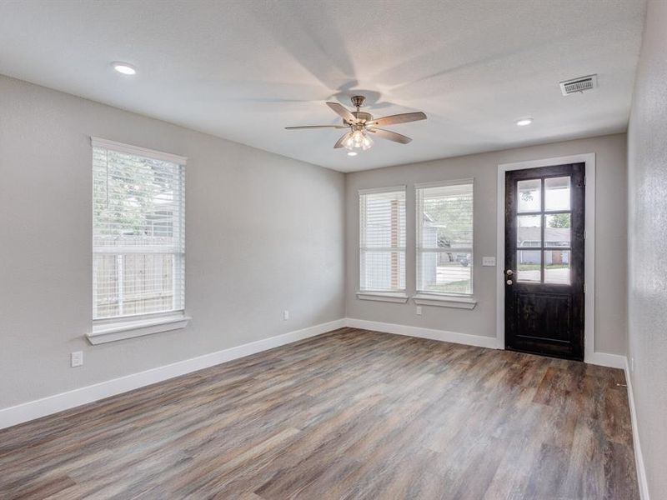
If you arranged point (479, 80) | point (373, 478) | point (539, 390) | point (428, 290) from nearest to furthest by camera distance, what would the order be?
point (373, 478) < point (479, 80) < point (539, 390) < point (428, 290)

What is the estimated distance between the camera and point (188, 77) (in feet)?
9.53

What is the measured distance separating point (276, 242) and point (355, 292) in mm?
1822

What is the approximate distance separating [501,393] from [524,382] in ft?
1.45

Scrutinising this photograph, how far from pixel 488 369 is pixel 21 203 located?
4639 mm

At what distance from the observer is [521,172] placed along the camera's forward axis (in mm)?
4692

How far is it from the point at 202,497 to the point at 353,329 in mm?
4202

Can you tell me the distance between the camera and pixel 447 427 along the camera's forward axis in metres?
2.78

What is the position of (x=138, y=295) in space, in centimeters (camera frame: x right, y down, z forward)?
(-193, 45, 376)

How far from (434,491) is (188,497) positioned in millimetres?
1370

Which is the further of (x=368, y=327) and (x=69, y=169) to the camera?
(x=368, y=327)

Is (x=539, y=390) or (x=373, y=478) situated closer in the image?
(x=373, y=478)

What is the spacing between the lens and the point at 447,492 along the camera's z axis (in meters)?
2.04

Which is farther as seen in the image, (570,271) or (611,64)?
(570,271)

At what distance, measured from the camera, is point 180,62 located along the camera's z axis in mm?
2664

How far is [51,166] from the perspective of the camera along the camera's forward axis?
3.17m

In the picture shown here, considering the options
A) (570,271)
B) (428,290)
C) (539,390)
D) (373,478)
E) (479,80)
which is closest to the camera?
(373,478)

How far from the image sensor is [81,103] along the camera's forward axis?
3.34 metres

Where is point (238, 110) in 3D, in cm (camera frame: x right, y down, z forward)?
(-90, -133, 354)

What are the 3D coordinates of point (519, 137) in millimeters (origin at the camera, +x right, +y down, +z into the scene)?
(2215, -1332, 4279)

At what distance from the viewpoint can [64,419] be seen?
3047 mm

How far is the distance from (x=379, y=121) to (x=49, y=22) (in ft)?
7.31

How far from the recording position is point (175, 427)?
9.39ft
